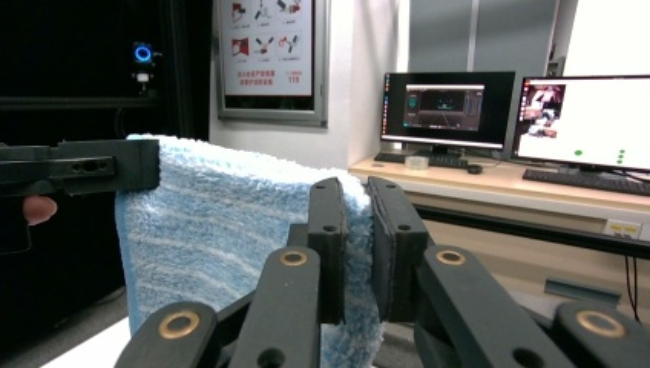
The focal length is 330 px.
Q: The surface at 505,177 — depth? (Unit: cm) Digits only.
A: 136.1
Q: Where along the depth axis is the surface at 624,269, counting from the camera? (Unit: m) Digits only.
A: 1.110
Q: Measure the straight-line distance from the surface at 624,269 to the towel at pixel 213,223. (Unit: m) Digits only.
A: 1.450
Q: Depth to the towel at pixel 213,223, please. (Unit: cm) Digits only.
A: 15.8
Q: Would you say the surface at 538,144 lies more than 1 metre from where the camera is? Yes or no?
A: Yes
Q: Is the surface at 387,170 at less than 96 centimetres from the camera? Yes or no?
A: No
